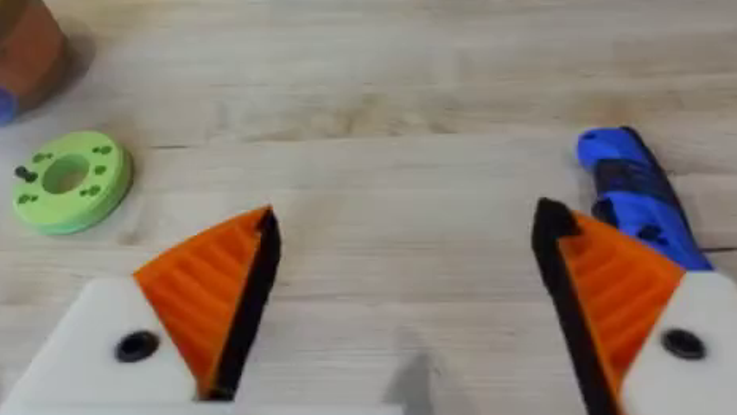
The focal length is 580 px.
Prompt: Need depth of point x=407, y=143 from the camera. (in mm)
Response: It's 460 mm away.

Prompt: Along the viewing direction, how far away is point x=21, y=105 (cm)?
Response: Looks like 52.9 cm.

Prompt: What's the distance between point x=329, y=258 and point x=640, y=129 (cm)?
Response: Somewhere around 25.4 cm.

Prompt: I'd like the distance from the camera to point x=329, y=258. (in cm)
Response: Estimated at 42.0 cm.

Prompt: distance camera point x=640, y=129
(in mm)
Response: Estimated at 432 mm.

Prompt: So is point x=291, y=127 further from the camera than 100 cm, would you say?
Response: no

